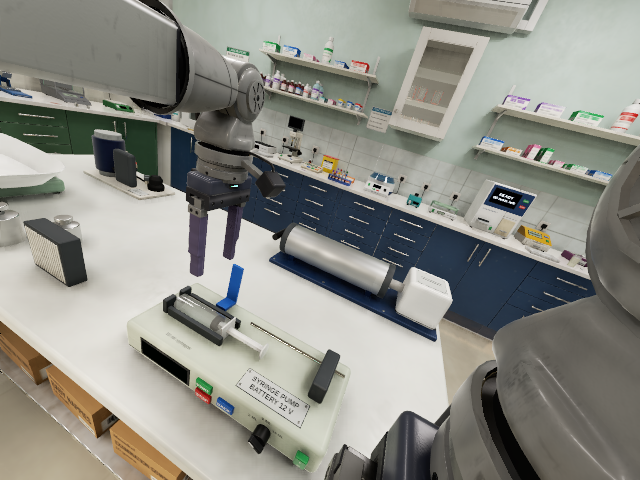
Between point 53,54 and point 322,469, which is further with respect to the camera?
point 322,469

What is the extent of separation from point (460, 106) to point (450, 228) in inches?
46.57

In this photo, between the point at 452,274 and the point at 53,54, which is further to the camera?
the point at 452,274

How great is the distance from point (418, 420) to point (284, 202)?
8.199ft

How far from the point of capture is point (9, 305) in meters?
0.434

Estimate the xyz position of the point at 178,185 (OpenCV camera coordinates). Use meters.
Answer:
(-1.813, -0.698, 3.003)

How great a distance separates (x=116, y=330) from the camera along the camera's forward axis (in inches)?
17.61

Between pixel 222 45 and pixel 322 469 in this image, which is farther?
pixel 222 45

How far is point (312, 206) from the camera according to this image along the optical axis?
7.884 ft

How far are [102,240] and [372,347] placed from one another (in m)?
0.794

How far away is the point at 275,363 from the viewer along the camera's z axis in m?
0.400

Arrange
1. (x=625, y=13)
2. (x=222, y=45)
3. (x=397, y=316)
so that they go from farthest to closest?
(x=222, y=45)
(x=625, y=13)
(x=397, y=316)

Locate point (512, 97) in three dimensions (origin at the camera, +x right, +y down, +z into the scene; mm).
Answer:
(1542, -1142, 1878)

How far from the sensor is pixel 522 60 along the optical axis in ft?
6.353

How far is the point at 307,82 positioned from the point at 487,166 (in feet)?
6.759

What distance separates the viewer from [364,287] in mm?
724

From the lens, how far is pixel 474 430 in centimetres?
6.0

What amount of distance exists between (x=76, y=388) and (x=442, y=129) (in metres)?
2.616

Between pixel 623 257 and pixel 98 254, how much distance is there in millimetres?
850

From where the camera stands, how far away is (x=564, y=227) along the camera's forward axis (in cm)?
216.6

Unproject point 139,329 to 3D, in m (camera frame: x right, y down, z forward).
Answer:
(-0.301, 0.149, 0.390)

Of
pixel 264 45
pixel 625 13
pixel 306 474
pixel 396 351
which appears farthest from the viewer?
pixel 264 45

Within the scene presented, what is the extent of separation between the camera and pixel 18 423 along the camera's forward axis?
3.009ft
